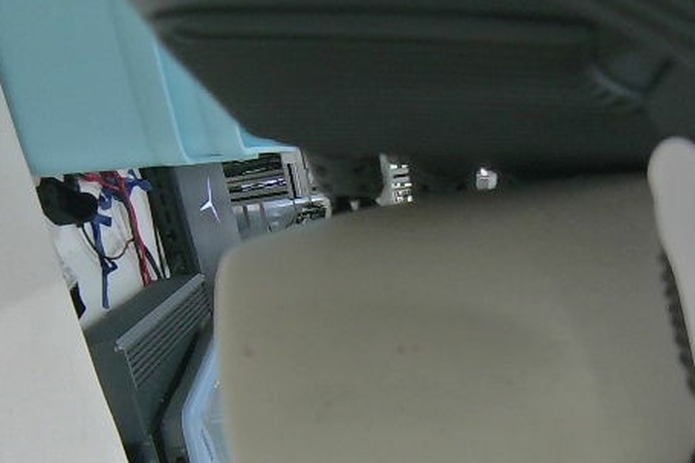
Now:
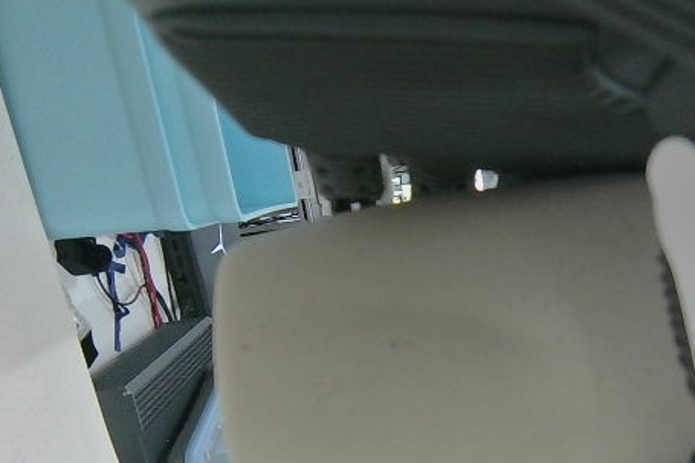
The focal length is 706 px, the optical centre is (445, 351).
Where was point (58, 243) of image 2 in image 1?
[41, 186]
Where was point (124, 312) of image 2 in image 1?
[111, 267]
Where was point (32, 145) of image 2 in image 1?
[11, 70]
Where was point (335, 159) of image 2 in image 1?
on the gripper
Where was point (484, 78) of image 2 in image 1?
on the gripper
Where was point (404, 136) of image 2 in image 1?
on the gripper
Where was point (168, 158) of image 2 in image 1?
[162, 84]
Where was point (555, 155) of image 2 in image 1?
on the gripper
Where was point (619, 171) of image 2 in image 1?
on the gripper
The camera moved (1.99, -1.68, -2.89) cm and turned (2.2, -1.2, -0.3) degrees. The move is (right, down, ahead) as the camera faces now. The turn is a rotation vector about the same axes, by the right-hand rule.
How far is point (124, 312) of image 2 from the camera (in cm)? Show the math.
Same point in image 1: (111, 267)
Lens distortion: small
Corrected for the turn = (111, 267) rotated by (-2.2, 1.2, 0.3) degrees = (131, 293)
Disparity in y = 293 − 312 = -19 px
Pixels from centre = 293 − 351 = -58 px
Depth = (focal length × move down − pixels from centre × move ahead) / disparity = (706 × (-1.68) − (-58) × (-2.89)) / (-19) = (-1186.08 − 167.62) / (-19) = -1353.7 / (-19) = 71.2 cm
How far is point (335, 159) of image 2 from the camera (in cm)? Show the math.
Same point in image 1: it moves with the camera, so can't triangulate
Depth by eye ≈ 11.3 cm
